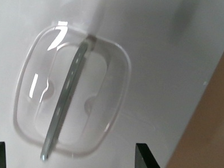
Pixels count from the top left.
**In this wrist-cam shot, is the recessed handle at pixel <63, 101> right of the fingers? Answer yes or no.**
no

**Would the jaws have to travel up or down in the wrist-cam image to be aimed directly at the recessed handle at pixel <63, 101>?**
Up, in the image.

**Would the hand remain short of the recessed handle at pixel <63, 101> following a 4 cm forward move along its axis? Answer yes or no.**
yes

